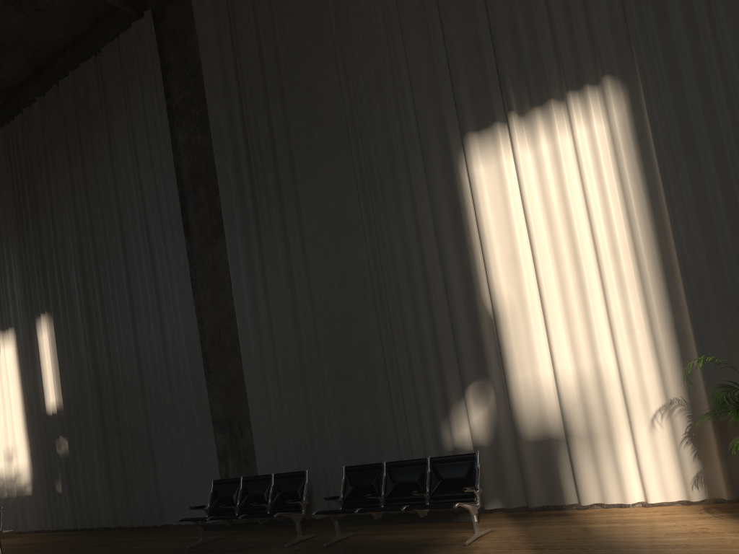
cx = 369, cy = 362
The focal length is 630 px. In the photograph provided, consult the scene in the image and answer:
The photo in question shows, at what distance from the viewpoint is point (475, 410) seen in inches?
293

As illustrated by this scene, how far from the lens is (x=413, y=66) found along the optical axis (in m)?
7.80

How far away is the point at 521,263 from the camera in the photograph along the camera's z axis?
7.10m

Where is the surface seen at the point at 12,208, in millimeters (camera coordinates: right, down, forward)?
(-7503, -3252, 13333)

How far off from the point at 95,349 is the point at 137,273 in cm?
189

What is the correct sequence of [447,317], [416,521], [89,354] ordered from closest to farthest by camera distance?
[416,521], [447,317], [89,354]

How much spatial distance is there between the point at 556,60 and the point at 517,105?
59cm

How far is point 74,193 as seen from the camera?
1213 cm

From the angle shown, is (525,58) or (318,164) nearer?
(525,58)

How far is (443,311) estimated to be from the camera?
25.4ft

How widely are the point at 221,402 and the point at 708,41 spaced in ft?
25.9

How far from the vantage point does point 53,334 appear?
41.7ft

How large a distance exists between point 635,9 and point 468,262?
9.89 ft

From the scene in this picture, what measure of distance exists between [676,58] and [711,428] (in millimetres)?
3598

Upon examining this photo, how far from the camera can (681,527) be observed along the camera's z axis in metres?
5.53

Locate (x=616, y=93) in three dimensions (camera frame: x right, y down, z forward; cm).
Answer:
(253, -276, 649)

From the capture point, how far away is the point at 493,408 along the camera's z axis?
7.31 metres

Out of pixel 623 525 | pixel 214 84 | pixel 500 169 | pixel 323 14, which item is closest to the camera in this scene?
pixel 623 525

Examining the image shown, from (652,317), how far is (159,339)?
25.5 feet

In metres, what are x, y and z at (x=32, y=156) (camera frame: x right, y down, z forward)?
(-6.89, -4.22, 12.95)

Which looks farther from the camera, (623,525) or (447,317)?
(447,317)

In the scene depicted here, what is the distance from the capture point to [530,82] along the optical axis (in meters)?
6.98

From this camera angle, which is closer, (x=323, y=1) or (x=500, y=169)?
(x=500, y=169)
